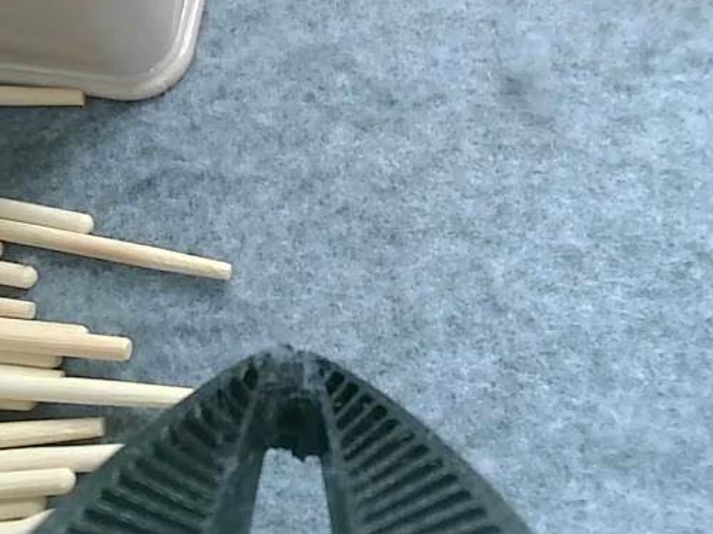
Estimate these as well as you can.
What's the z-distance of the spot at pixel column 548, row 348 from the camera (millimetres)?
=> ~166 mm
Between the spot at pixel column 467, row 108 and the spot at pixel column 270, row 489, which is at greater depth?
=> The spot at pixel column 467, row 108
From this vantage point, how far off is the spot at pixel column 485, row 469 (millimetres)?
=> ~156 mm
How far do you reckon the spot at pixel column 344, row 168 is from the spot at pixel column 485, row 469 (millimetres)?
=> ~86 mm
